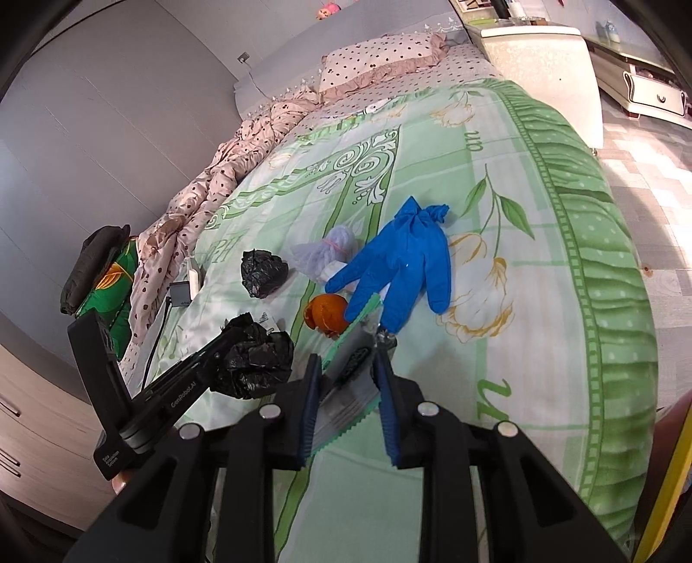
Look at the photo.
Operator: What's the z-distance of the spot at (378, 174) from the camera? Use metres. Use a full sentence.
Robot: Along the camera's viewing axis, the spot at (378, 174) is 0.40 metres out.
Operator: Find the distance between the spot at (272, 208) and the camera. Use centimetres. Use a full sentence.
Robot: The estimated depth of the spot at (272, 208) from the camera is 58 centimetres.
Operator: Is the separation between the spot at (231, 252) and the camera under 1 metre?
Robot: Yes.
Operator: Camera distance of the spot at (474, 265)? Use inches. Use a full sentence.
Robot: Along the camera's viewing axis, the spot at (474, 265) is 8 inches out.
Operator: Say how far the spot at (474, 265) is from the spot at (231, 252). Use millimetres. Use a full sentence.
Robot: The distance of the spot at (474, 265) from the spot at (231, 252) is about 529 millimetres.
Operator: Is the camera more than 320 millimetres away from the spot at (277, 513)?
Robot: No.
